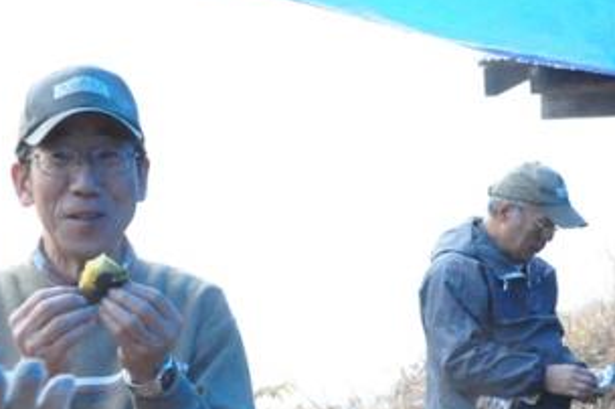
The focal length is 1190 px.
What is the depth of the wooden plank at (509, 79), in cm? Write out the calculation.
Edge pixels: (480, 67), (533, 67)
Real size ≈ 26.8 cm
Size in the image = 533 - 480 = 53 px
Distance from the camera = focal length · real size / size in the image = 1190 · 26.8 / 53 = 601.7 cm
